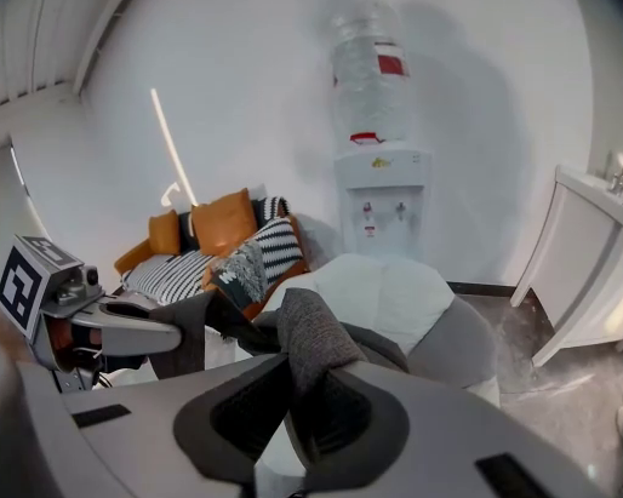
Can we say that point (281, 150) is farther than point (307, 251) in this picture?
No

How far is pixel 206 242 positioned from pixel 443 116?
140.5cm

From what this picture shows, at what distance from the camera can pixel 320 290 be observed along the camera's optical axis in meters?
0.655

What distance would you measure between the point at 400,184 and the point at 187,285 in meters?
1.120

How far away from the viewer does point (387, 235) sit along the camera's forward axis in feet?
2.110

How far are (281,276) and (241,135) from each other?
80.7 centimetres

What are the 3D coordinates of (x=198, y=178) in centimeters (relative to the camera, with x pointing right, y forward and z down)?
(-80.5, 114.2, -52.2)

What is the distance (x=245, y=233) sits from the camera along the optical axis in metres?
1.010

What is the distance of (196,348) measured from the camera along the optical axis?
0.138 meters

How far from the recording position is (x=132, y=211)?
1625 mm

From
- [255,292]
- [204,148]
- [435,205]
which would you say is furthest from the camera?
[204,148]

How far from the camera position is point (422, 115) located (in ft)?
1.958

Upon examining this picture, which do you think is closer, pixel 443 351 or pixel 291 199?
pixel 443 351

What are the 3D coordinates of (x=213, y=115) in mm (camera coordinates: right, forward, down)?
(-551, 862, -794)

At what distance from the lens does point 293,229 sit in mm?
1009

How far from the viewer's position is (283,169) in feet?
3.067

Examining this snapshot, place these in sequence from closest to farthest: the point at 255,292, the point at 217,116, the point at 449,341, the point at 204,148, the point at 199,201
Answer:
1. the point at 449,341
2. the point at 255,292
3. the point at 217,116
4. the point at 204,148
5. the point at 199,201

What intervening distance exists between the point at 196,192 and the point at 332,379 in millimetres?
1526

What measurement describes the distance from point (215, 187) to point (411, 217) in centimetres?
118.7

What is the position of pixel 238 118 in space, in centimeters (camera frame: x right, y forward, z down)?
(-38.3, 84.1, -72.2)

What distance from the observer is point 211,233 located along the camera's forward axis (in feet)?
3.416

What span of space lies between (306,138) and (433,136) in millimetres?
559

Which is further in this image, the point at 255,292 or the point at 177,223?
the point at 177,223
